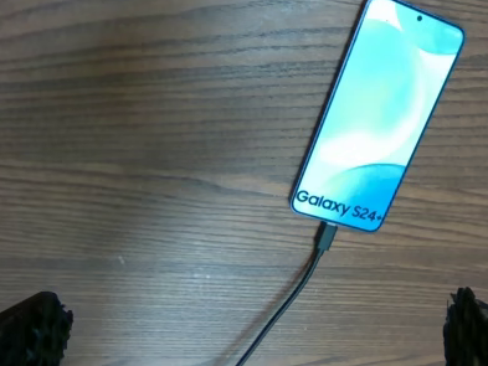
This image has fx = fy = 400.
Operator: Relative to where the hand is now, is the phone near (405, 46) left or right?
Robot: right
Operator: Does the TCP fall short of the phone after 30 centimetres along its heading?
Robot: no
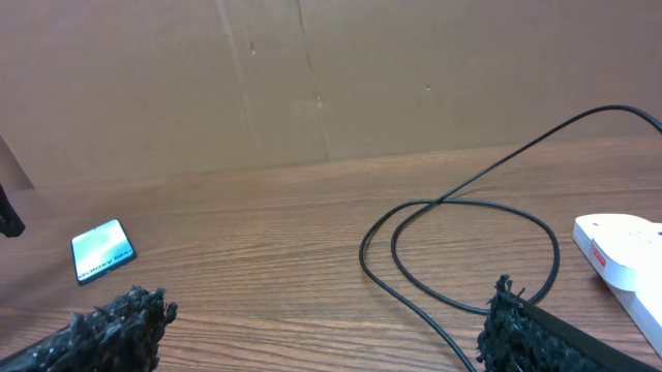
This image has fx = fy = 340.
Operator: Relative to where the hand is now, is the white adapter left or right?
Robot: right
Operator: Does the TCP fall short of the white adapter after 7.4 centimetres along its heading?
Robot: yes
